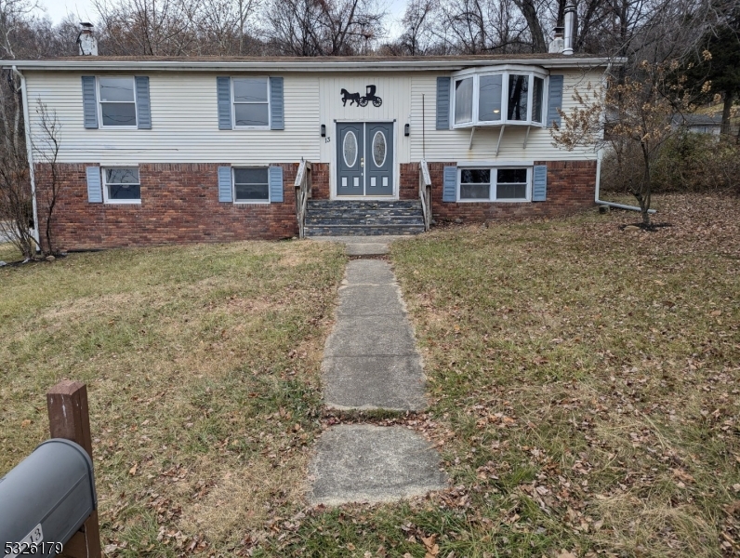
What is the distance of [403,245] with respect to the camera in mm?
11086

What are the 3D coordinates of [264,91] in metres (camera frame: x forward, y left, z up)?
(14.40, 2.89, 5.14)

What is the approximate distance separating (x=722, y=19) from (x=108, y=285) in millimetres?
10224

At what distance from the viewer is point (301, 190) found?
1348cm

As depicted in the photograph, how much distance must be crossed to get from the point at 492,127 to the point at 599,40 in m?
12.4

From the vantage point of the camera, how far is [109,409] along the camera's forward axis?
14.8ft

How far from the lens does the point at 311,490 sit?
130 inches

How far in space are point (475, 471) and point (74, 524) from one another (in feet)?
7.74

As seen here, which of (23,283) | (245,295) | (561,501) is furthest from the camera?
(23,283)

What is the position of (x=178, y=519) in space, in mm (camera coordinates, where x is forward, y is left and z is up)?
(3119, 1140, -1427)

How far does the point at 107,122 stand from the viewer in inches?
568

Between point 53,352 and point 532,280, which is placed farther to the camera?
point 532,280

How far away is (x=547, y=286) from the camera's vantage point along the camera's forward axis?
7.30 meters

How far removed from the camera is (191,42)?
86.2ft

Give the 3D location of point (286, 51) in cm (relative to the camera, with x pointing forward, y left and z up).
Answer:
(2895, 459, 1253)

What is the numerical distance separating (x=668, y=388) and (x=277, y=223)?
38.9 feet

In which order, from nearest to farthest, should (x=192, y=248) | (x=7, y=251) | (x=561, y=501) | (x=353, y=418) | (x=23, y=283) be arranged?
(x=561, y=501)
(x=353, y=418)
(x=23, y=283)
(x=192, y=248)
(x=7, y=251)

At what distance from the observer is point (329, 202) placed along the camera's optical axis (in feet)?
47.6

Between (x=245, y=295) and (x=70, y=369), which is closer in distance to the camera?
(x=70, y=369)

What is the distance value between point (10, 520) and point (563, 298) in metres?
6.31

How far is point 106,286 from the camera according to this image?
900 centimetres

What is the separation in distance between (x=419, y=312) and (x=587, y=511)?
3.80 meters

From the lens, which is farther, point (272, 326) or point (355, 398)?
point (272, 326)
